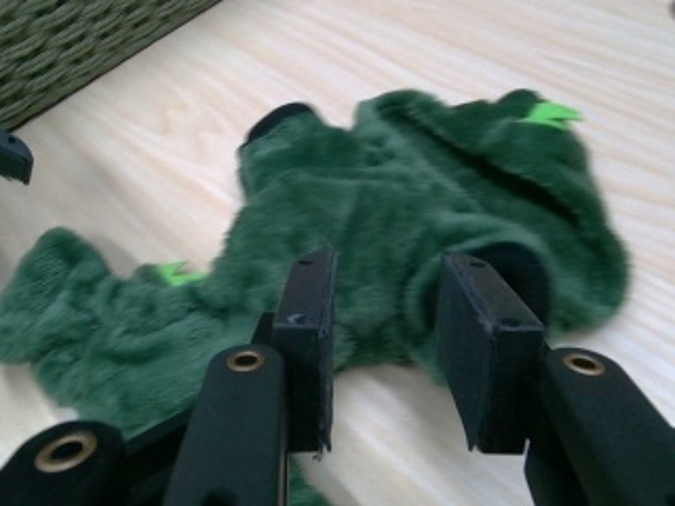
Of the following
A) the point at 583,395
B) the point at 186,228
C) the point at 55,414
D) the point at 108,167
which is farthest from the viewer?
the point at 108,167

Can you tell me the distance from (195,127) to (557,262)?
0.22 metres

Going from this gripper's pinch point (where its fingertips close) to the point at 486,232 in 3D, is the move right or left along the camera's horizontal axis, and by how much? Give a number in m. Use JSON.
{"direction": "right", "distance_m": 0.039}

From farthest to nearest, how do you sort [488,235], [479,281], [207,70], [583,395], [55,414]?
1. [207,70]
2. [55,414]
3. [488,235]
4. [479,281]
5. [583,395]

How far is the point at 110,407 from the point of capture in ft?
0.55

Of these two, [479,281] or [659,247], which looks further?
[659,247]

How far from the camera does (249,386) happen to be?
0.06 m

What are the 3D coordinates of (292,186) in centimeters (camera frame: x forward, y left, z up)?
(19.0, 1.9, 2.7)

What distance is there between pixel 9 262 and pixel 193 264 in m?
0.10

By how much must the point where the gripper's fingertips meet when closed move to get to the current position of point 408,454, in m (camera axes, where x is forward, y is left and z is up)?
(0.058, -0.017, -0.069)

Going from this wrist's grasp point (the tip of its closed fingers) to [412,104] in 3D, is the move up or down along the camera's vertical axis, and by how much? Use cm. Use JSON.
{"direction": "up", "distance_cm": 8.0}

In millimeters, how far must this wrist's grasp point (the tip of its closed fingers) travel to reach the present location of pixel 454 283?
27

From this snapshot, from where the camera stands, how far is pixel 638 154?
0.23 m

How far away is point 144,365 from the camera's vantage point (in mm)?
174

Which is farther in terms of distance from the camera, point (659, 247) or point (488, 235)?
point (659, 247)

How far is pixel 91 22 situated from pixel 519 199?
28.8 centimetres

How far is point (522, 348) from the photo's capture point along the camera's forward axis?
7.0 cm

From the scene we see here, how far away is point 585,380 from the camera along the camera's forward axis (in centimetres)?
6.1

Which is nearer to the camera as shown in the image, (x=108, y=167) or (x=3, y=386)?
(x=3, y=386)

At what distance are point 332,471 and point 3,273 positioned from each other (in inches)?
7.93

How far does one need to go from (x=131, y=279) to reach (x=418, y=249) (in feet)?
0.44

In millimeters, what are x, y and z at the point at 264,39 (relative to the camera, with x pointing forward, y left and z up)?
(320, 51, 150)

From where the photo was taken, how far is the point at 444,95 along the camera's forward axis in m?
0.27

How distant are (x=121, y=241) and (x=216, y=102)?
0.11m

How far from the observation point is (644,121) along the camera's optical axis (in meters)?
0.24

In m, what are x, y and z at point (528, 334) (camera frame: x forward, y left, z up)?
(0.069, -0.029, -0.012)

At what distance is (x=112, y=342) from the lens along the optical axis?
0.588 feet
